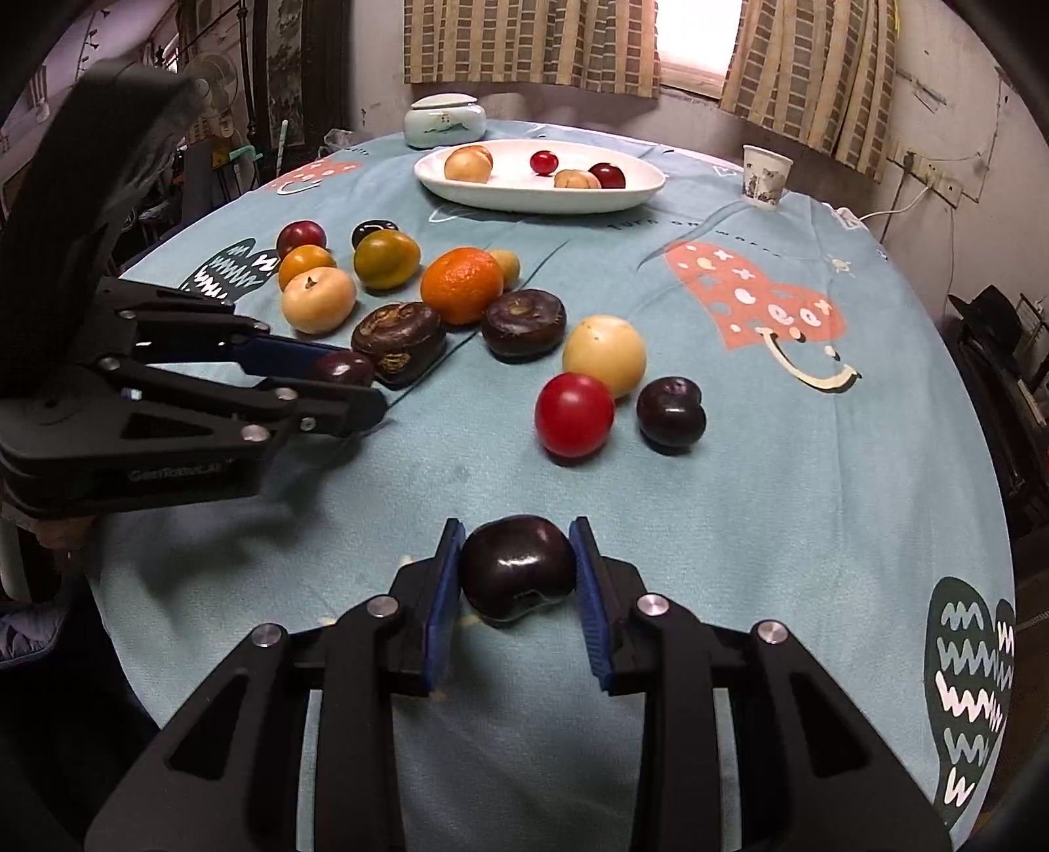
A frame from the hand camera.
Input: A caption banner slides in from one edge of the photo. From which edge, top or bottom, must it come to cover the dark fruit at x=515, y=563 before the tan round fruit at x=606, y=347?
Output: bottom
Input: When painting this scene from back to front, would the small yellow fruit at x=511, y=264 be painted after the dark fruit at x=515, y=563?
Output: no
